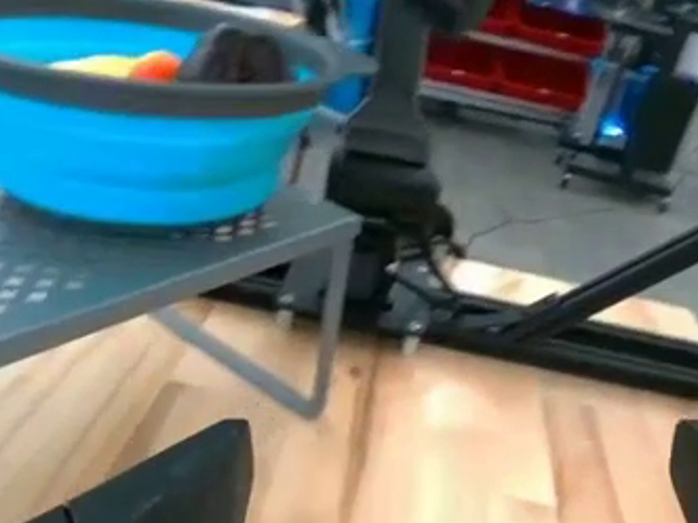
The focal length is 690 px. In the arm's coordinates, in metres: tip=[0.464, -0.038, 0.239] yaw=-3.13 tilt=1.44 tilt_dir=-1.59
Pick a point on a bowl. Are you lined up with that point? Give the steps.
Bowl: pixel (112, 150)
Where the gripper would land if lowered vertically: below the picture
Offset right in the picture ≈ -0.129 m
Offset up in the picture ≈ 0.193 m
Picture right, in the arm's axes = (cos(yaw), sin(yaw)) = (cos(-3.13), sin(-3.13)) = (-1.000, -0.012)
Picture up, in the arm's axes = (-sin(yaw), cos(yaw)) = (0.012, -1.000)
Move = offset right × picture right + offset up × picture up = -0.129 × (-1.000, -0.012) + 0.193 × (0.012, -1.000) = (0.131, -0.191) m
New position = tip + move = (0.464, -0.038) + (0.131, -0.191) = (0.595, -0.229) m
Distance to move = √(0.131² + (-0.191)²) = 0.232 m
Lined up (within 0.02 m)? 0.232 ≥ 0.02, so no
